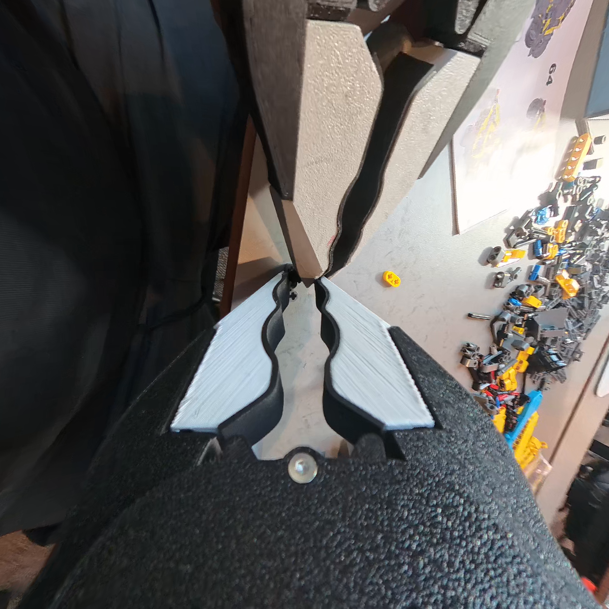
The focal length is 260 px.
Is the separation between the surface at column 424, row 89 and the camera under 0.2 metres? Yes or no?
Yes.
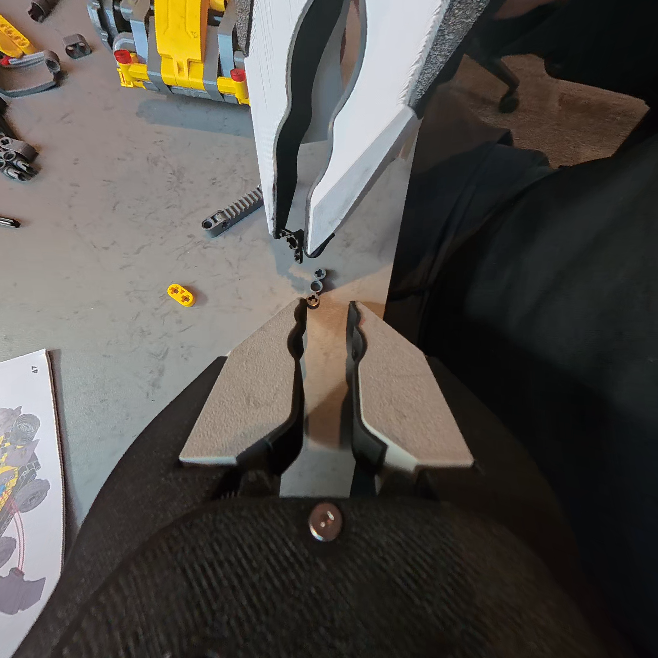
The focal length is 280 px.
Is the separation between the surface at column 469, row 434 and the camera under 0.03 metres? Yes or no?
No.
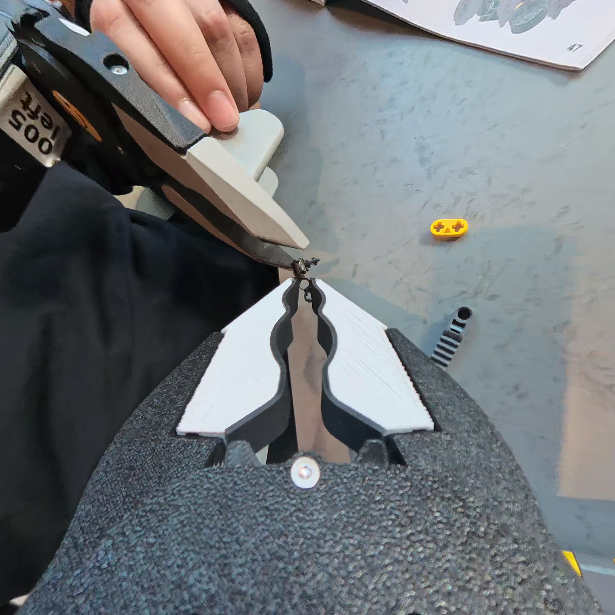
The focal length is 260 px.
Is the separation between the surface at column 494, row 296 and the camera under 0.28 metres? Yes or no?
Yes.
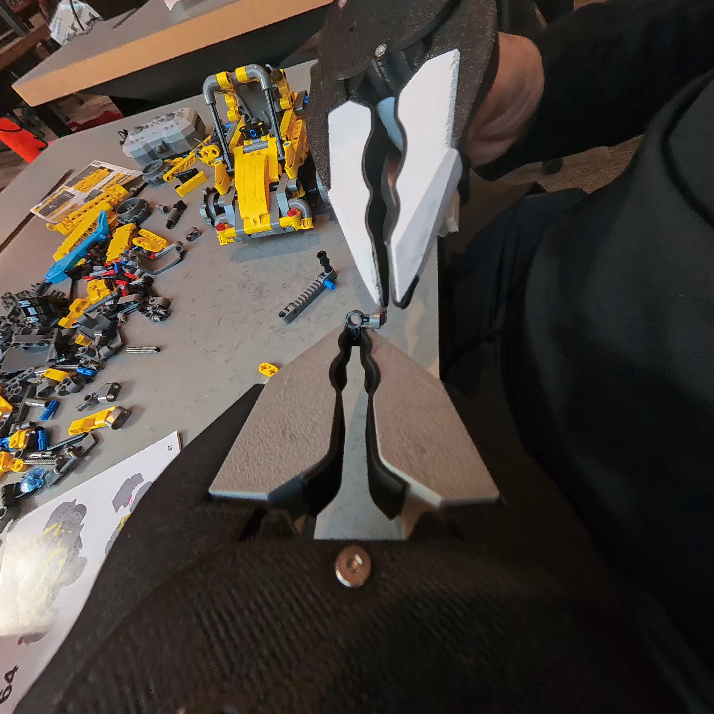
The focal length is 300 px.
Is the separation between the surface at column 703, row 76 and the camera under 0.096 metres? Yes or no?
No.
